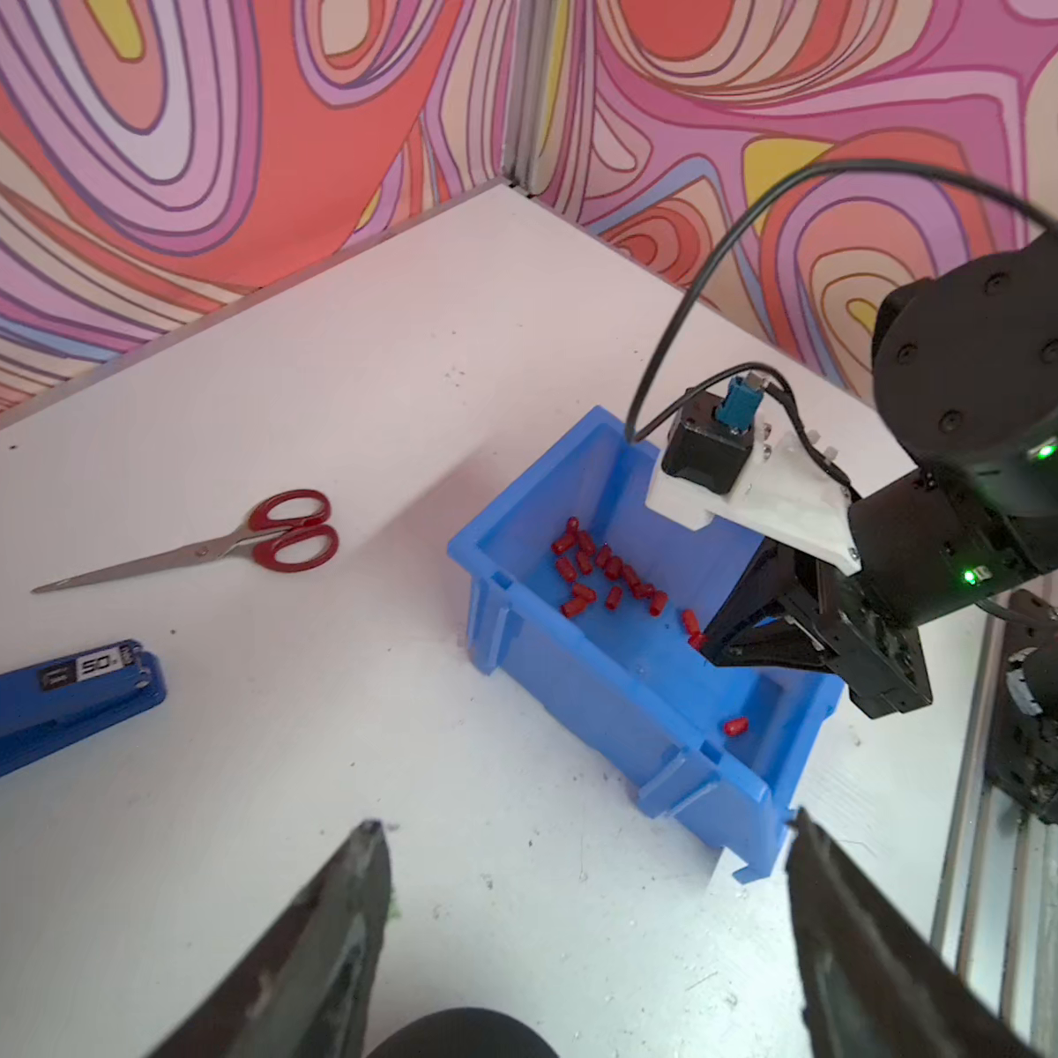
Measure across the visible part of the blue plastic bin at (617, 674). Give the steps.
Real size ≈ 24.1 cm
Opposite edges: (499, 497), (805, 764)
Size in pixels = √((805 − 499)² + (764 − 497)²) = 406 px
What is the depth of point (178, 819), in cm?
32.4
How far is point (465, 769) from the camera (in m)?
0.369
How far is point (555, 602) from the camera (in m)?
0.444
